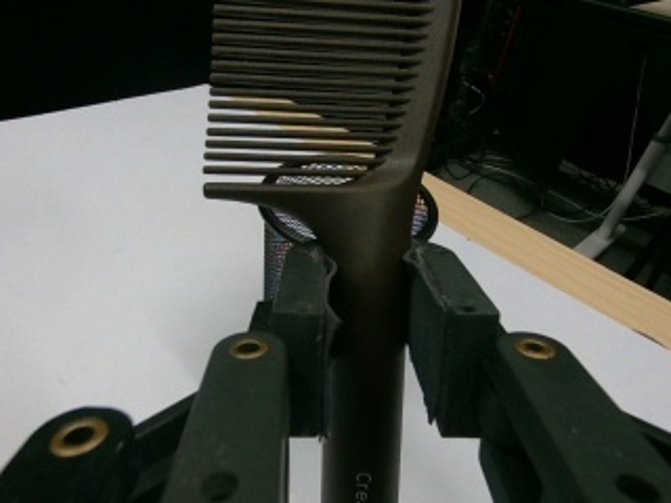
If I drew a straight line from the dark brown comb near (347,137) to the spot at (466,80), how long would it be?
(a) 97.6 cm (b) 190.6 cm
b
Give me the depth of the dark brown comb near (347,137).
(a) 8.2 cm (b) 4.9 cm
a
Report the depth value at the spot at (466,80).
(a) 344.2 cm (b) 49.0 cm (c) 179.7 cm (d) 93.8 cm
c
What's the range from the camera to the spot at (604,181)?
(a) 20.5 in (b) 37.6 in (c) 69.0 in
c
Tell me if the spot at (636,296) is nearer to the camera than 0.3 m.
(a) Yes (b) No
b
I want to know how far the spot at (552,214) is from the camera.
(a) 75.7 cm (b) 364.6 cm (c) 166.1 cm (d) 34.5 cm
c
